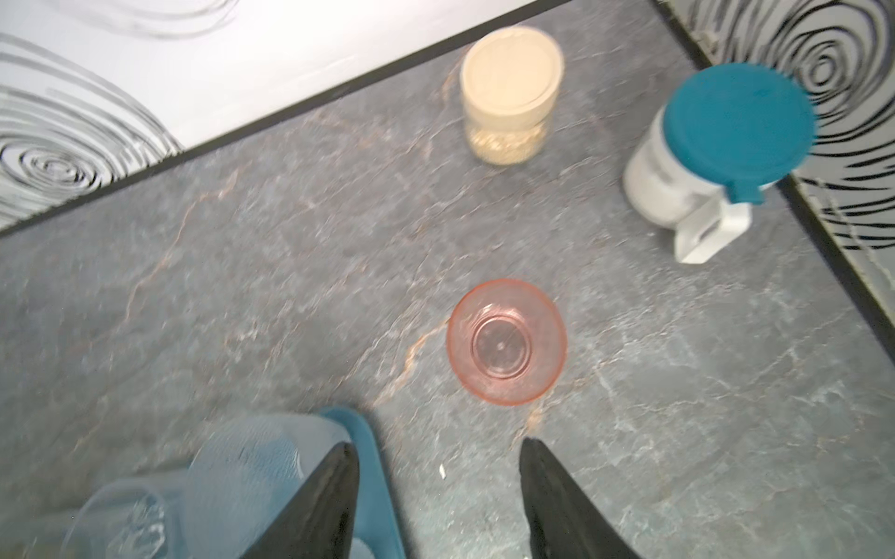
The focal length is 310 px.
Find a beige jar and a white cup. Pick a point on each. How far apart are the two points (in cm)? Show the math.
Beige jar: at (511, 72), depth ~ 24.8 cm
White cup: at (685, 202), depth ~ 22.9 cm
Difference across the image ~ 15.9 cm
Depth difference = 24.8 - 22.9 = 1.9 cm
Straight-line distance = sqrt(difference across the image**2 + depth difference**2) = sqrt(15.9**2 + 1.9**2) = 16.0 cm
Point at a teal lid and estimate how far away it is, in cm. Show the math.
Position in the image: (738, 125)
Edge pixels: (701, 176), (778, 73)
Apparent size = sqrt((778 - 701)**2 + (176 - 73)**2) = 129 px
Real size ~ 7.9 cm
Depth = focal length * real size / apparent size = 310 * 7.9 / 129 = 19.0 cm
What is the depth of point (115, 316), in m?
0.346
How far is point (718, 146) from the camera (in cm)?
20.0
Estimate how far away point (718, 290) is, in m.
0.252
